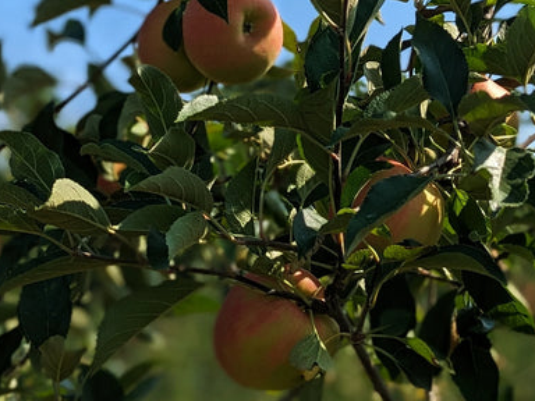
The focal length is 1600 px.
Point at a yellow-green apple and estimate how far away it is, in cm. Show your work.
Position in the image: (270, 332)
Opposite edges: (226, 372), (321, 286)
Apparent span = sqrt((321 - 226)^2 + (372 - 286)^2) = 128 px
True span: about 7.6 cm
Depth = focal length * true span / apparent span = 1600 * 7.6 / 128 = 95.0 cm
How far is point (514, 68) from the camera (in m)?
0.89
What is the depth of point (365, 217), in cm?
77.9
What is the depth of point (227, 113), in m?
0.83
